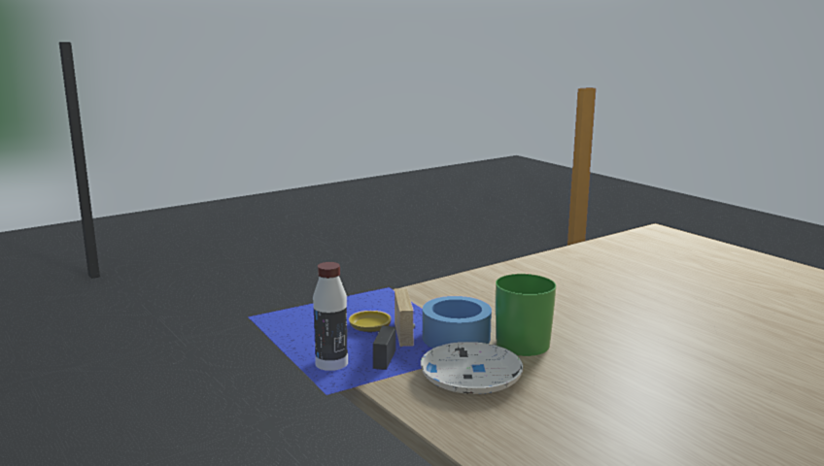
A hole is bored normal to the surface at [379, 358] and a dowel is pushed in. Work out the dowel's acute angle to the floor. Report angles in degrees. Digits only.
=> 0
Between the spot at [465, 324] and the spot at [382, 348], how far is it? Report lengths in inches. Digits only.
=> 5
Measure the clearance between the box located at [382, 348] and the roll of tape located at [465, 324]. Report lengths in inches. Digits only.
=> 2
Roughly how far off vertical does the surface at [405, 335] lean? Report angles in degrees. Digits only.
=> 0
